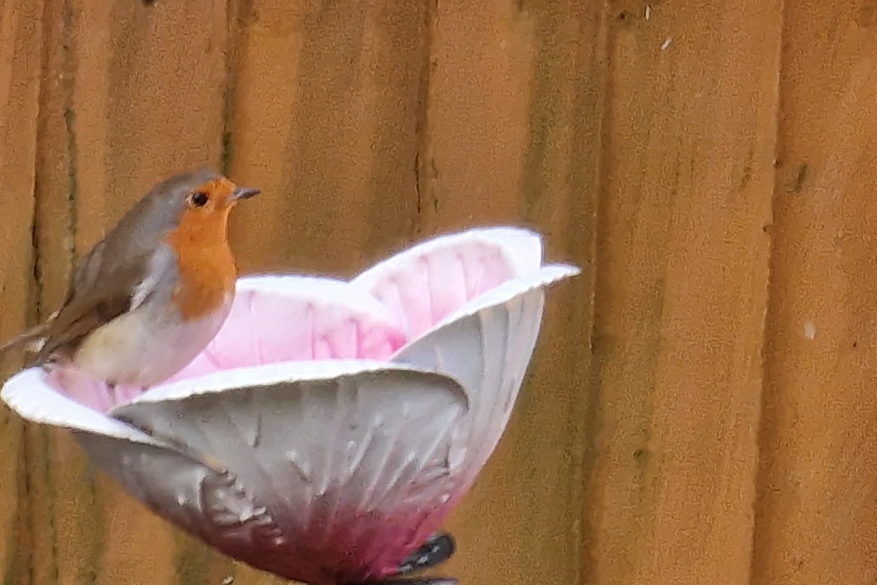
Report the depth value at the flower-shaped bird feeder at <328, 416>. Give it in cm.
52.1 centimetres
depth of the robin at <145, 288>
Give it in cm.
58.4 centimetres
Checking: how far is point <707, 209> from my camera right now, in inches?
30.1 inches
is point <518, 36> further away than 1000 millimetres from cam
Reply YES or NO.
NO
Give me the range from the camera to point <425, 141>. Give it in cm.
75.9 centimetres
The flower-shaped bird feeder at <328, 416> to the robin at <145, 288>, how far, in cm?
10.6 centimetres
